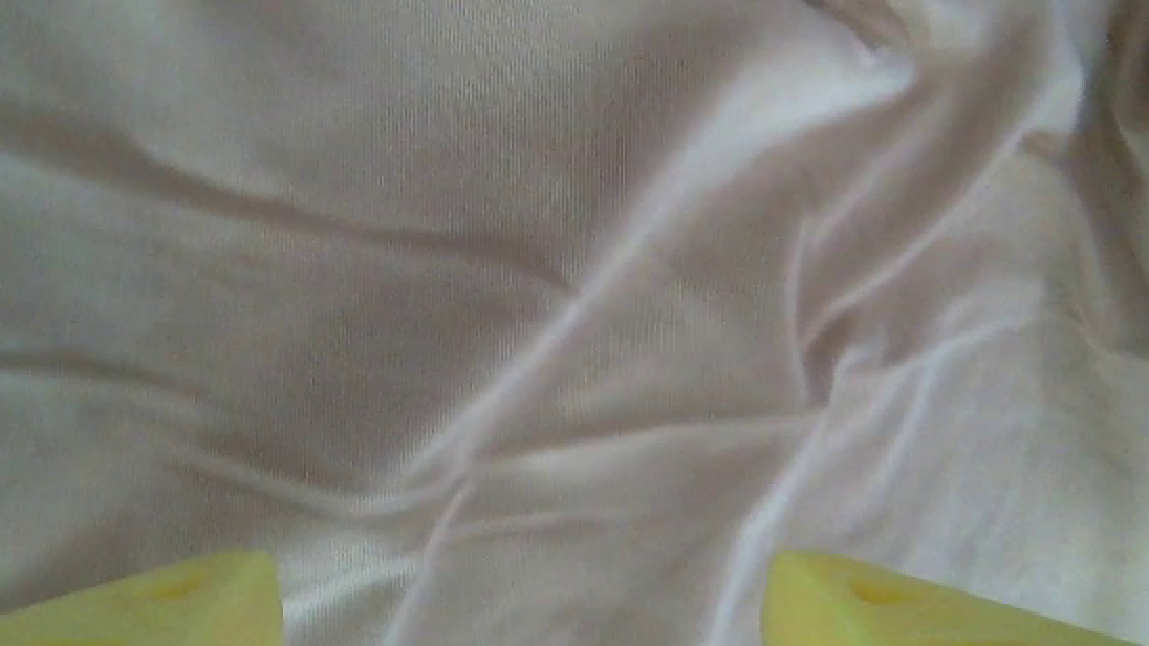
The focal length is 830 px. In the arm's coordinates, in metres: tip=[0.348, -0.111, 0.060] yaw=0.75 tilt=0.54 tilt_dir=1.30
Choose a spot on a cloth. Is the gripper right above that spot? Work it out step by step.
Cloth: pixel (491, 217)
Spot straight below the gripper: (394, 463)
Offset right in the picture ~ 0.016 m
Offset up in the picture ~ 0.039 m
Picture right, in the arm's axes = (cos(yaw), sin(yaw)) = (cos(0.75), sin(0.75)) = (0.732, 0.682)
Picture up, in the arm's axes = (-sin(yaw), cos(yaw)) = (-0.682, 0.732)
Move = offset right * picture right + offset up * picture up = 0.016 * (0.732, 0.682) + 0.039 * (-0.682, 0.732) = (-0.015, 0.039) m
Goal = tip + move = (0.348, -0.111) + (-0.015, 0.039) = (0.333, -0.072) m
Length of the move = sqrt((-0.015)**2 + 0.039**2) = 0.042 m
Lined up (within 0.02 m)? 0.042 >= 0.02, so no
